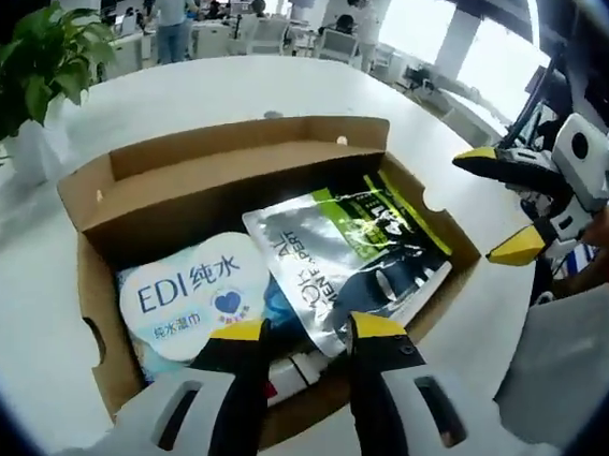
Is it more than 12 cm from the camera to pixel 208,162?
yes

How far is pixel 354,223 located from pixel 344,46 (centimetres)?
around 306.3 cm

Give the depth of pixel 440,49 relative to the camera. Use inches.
around 115.3 in

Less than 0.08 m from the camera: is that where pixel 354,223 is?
no

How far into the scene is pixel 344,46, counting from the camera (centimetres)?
around 217.6 cm

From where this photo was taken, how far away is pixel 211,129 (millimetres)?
around 257 mm

